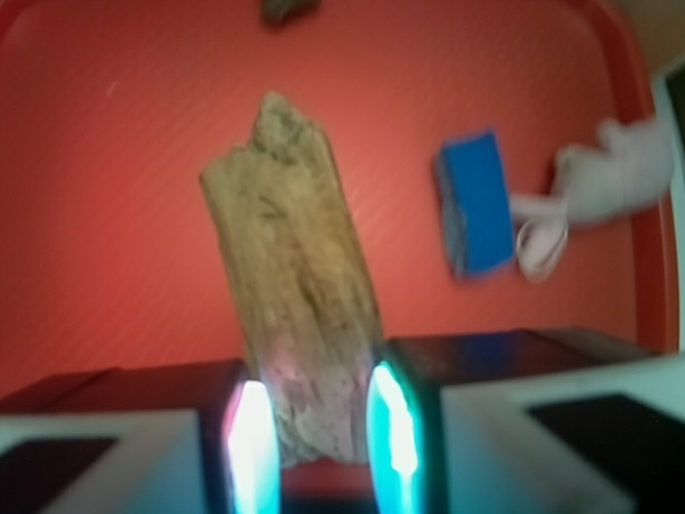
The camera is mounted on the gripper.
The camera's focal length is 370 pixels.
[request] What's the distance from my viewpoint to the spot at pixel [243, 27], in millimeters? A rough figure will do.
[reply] The camera is 193 mm from the spot at pixel [243, 27].
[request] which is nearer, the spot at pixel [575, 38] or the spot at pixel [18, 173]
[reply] The spot at pixel [18, 173] is closer to the camera.
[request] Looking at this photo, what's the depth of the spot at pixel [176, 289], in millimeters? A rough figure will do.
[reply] That's 178 mm.
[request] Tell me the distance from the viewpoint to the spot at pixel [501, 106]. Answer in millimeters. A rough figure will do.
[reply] Depth: 200 mm.
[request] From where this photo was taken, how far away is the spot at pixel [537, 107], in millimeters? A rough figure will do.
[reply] Looks like 202 mm.
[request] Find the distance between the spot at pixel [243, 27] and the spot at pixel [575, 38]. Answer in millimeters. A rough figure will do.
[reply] 192 mm
